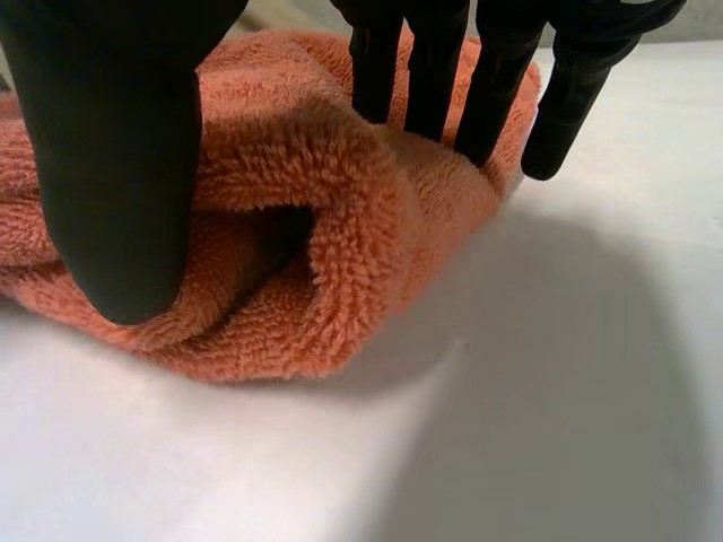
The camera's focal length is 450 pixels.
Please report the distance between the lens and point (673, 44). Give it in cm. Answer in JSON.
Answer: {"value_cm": 52.2}
